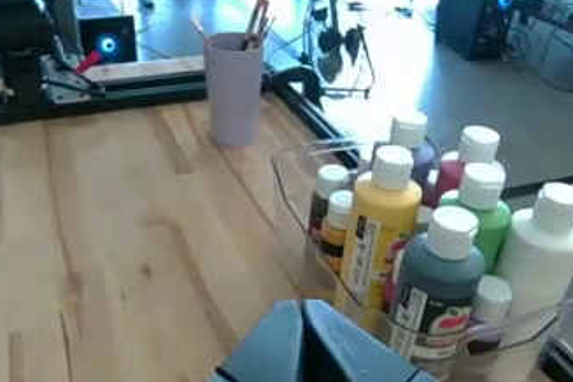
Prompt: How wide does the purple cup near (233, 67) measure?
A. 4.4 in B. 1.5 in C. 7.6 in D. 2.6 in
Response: D

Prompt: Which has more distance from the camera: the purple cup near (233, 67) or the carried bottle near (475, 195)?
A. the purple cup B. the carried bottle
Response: A

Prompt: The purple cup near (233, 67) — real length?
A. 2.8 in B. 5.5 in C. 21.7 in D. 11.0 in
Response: B

